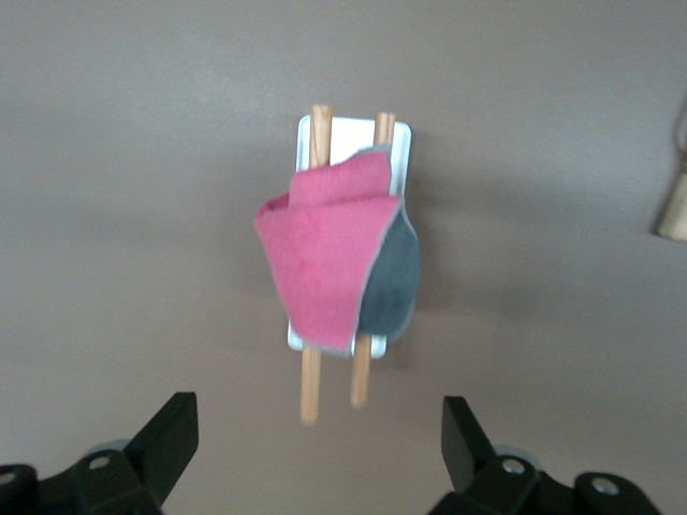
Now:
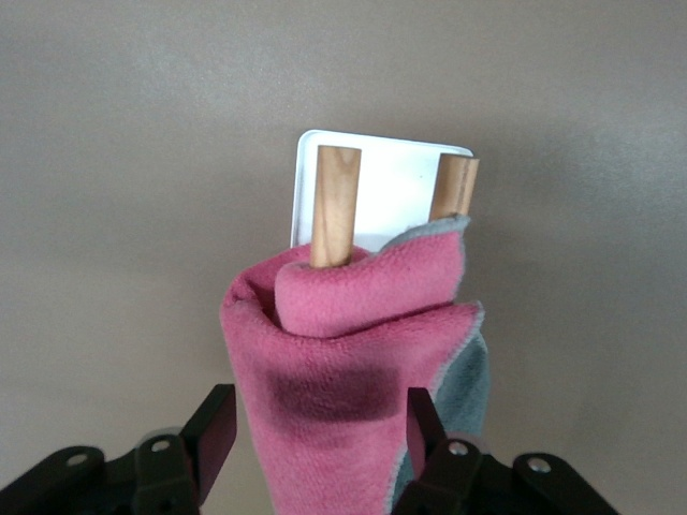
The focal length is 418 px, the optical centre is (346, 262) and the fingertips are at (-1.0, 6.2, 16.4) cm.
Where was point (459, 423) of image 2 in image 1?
[400, 279]
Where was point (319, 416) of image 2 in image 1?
[315, 251]
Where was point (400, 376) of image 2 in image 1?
[360, 230]
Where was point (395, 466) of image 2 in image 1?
[360, 293]
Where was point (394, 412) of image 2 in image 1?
[356, 254]
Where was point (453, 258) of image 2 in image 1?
[384, 166]
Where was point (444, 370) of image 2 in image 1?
[384, 232]
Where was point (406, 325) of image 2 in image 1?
[360, 202]
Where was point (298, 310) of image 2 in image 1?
[303, 191]
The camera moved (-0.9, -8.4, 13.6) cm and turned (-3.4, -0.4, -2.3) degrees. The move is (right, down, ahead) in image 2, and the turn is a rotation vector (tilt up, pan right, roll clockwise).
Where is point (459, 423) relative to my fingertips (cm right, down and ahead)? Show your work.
Match in image 1: (400, 279)
Lens distortion: small
Corrected for the turn = (400, 279) rotated by (3.4, 0.4, 2.3) degrees = (403, 256)
Parallax in y = 256 - 423 = -167 px
Pixels from centre = 256 - 262 = -6 px
Depth = (focal length * move down - pixels from centre * move ahead) / parallax = (418 * (-8.4) - (-6) * 13.6) / (-167) = (-3511.2 - (-81.6)) / (-167) = -3429.6 / (-167) = 20.5 cm
Right of the camera = (x - centre x) * depth / focal length = (459 - 346) * 20.5 / 418 = 5.5 cm
Down from the camera = (y - centre y) * depth / focal length = (423 - 262) * 20.5 / 418 = 7.9 cm
Offset = (right, down, depth) - fingertips = (5.5, 7.9, 20.5) - (-1.0, 6.2, 16.4) = (6.5, 1.7, 4.1) cm
Would closing now pinch that exact spot? no
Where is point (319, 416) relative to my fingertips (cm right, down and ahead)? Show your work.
Match in image 1: (315, 251)
Lens distortion: small
Corrected for the turn = (315, 251) rotated by (3.4, 0.4, 2.3) degrees = (319, 225)
Parallax in y = 225 - 416 = -191 px
Pixels from centre = 225 - 262 = -37 px
Depth = (focal length * move down - pixels from centre * move ahead) / parallax = (418 * (-8.4) - (-37) * 13.6) / (-191) = (-3511.2 - (-503.2)) / (-191) = -3008 / (-191) = 15.7 cm
Right of the camera = (x - centre x) * depth / focal length = (319 - 346) * 15.7 / 418 = -1.0 cm
Down from the camera = (y - centre y) * depth / focal length = (416 - 262) * 15.7 / 418 = 5.8 cm
Offset = (right, down, depth) - fingertips = (-1.0, 5.8, 15.7) - (-1.0, 6.2, 16.4) = (0.0, -0.4, -0.7) cm
Would closing now pinch that exact spot? yes
